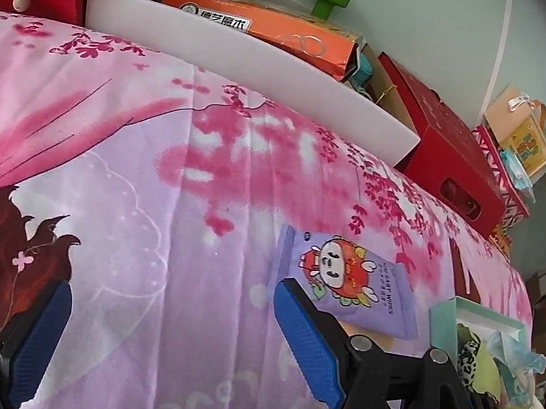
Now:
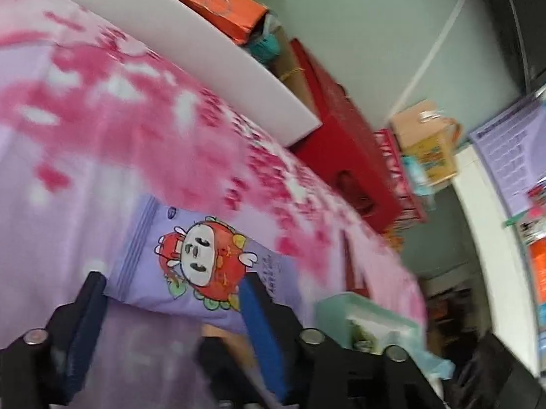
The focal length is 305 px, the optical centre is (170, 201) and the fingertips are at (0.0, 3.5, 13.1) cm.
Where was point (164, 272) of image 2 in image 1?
[308, 280]
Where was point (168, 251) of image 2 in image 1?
[309, 264]
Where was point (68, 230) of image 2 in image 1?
[238, 264]
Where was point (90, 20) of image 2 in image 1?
[211, 80]
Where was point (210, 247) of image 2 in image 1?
[339, 258]
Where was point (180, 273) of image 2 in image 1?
[320, 279]
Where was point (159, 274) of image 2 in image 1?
[305, 282]
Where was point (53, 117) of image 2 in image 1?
[207, 174]
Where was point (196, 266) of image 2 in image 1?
[331, 274]
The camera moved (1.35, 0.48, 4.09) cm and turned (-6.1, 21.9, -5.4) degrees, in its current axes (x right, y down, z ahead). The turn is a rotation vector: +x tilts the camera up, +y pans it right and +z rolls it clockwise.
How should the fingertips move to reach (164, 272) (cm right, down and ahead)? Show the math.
Match in image 1: (308, 280)
Lens distortion: too large to triangulate
Depth by eye ~ 12.7 cm
Right of the camera = (x - centre x) * depth / focal length = (164 - 170) * 12.7 / 305 = -0.2 cm
Down from the camera = (y - centre y) * depth / focal length = (272 - 201) * 12.7 / 305 = 3.0 cm
From the fingertips = (right, down, depth) - fingertips = (-0.2, 3.0, 12.7) - (0.0, 3.5, 13.1) = (-0.2, -0.5, -0.4) cm
Between the fingers? yes
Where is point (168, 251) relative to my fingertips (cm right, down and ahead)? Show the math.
Match in image 1: (309, 264)
Lens distortion: too large to triangulate
Depth by eye ~ 13.3 cm
Right of the camera = (x - centre x) * depth / focal length = (168 - 170) * 13.3 / 305 = -0.1 cm
Down from the camera = (y - centre y) * depth / focal length = (251 - 201) * 13.3 / 305 = 2.2 cm
From the fingertips = (right, down, depth) - fingertips = (-0.1, 2.2, 13.3) - (0.0, 3.5, 13.1) = (-0.1, -1.3, 0.2) cm
Between the fingers? maybe
